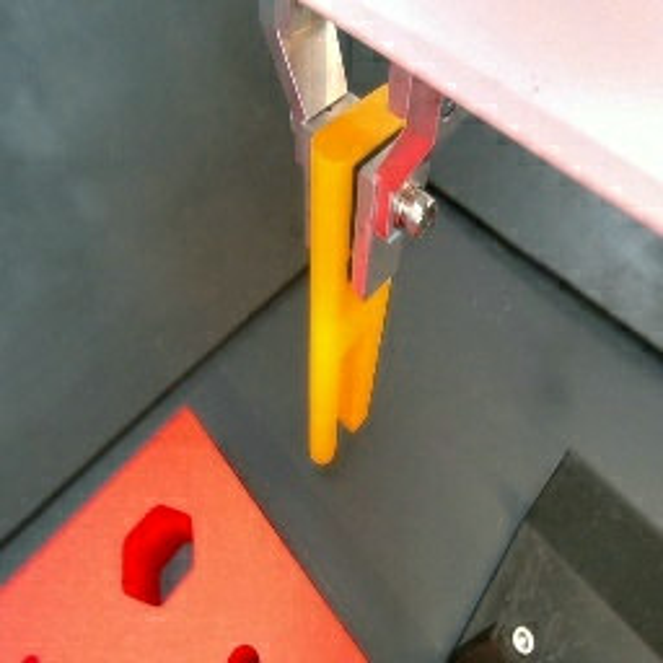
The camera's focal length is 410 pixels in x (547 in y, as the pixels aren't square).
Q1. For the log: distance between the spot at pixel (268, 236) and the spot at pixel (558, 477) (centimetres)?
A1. 22.7 cm.

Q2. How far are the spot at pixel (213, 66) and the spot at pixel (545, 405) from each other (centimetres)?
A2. 29.2 cm.

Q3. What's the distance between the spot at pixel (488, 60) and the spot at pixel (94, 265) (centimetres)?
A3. 25.3 cm.

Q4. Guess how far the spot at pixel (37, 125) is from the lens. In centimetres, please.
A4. 23.7 cm.

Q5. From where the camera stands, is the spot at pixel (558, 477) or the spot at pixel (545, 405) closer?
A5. The spot at pixel (558, 477).

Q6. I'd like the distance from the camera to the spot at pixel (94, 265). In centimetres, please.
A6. 25.4 cm.

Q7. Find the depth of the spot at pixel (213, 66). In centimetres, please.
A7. 28.6 cm.

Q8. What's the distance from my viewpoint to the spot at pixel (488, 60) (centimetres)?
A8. 7.1 cm.

